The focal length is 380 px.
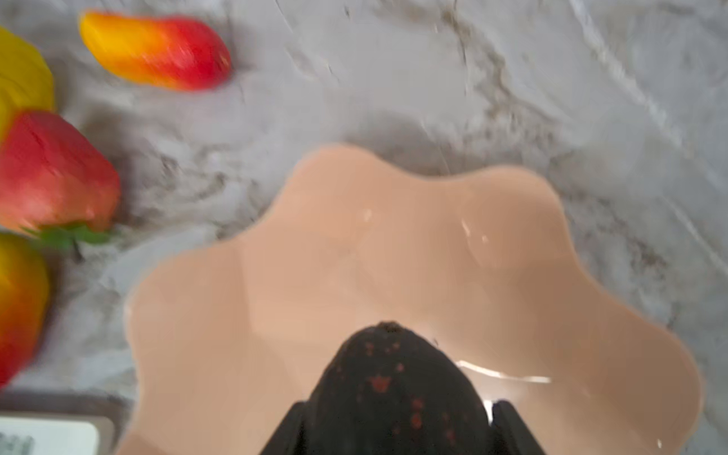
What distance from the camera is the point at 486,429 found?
8.1cm

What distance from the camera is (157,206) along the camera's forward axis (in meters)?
0.257

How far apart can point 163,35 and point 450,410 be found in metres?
0.250

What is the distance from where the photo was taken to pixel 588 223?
0.735ft

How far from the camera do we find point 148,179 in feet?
0.855

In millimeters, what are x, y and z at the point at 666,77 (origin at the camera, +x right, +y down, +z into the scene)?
(209, -97, 236)

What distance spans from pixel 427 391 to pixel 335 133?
0.199 metres

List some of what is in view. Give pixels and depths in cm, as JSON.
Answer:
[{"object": "fruit bowl", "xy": [523, 305], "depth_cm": 19.0}]

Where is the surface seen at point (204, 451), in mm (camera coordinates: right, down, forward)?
(-74, 98, 193)

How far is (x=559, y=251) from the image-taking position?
0.564 feet

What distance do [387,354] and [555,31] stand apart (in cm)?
26.3

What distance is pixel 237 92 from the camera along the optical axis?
0.266m

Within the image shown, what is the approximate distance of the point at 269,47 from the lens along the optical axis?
0.270 meters

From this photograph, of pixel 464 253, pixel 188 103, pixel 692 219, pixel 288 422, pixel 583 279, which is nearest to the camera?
pixel 288 422

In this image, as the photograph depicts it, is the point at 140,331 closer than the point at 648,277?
Yes

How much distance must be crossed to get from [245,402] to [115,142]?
0.184m

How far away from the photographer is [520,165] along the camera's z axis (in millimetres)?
235

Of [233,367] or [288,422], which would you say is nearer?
[288,422]
